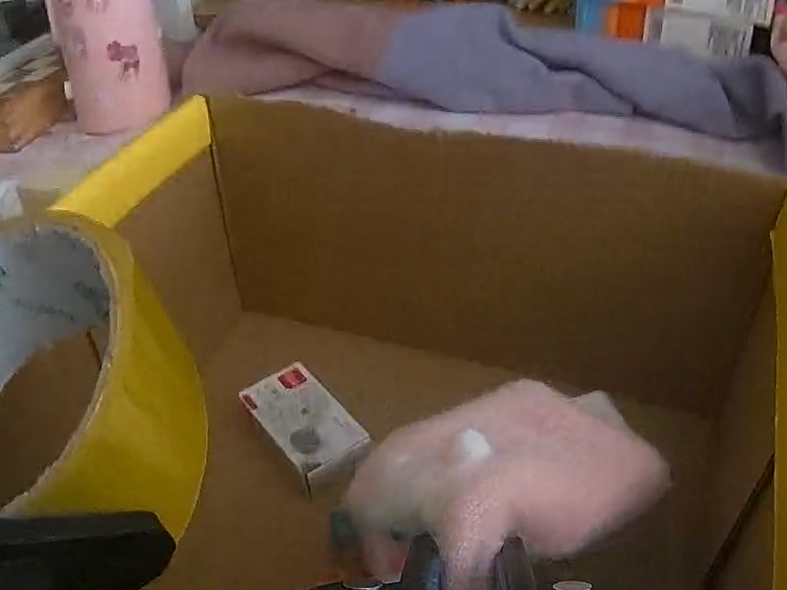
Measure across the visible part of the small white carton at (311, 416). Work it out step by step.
Physical span ~ 3.1 cm
Endpoints: (275, 446), (335, 397)
Apparent span = sqrt((335 - 275)**2 + (446 - 397)**2) = 77 px
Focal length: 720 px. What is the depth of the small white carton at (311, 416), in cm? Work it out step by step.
Depth = focal length * physical span / apparent span = 720 * 3.1 / 77 = 29.0 cm
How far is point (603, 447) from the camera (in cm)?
16.4
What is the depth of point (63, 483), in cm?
11.0
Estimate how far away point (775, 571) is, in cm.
13.6
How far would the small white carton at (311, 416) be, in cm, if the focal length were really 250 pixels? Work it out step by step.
Depth = focal length * physical span / apparent span = 250 * 3.1 / 77 = 10.1 cm
